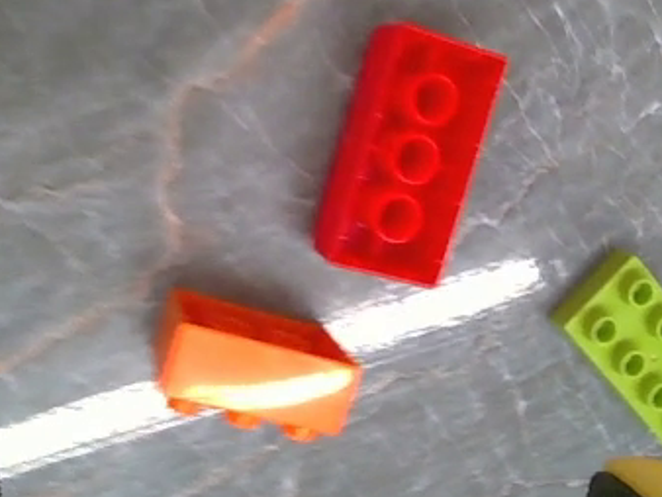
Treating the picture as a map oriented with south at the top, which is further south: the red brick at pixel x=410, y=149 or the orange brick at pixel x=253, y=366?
The red brick.
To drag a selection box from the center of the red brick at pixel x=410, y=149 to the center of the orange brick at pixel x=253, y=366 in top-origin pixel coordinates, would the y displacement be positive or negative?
Positive.
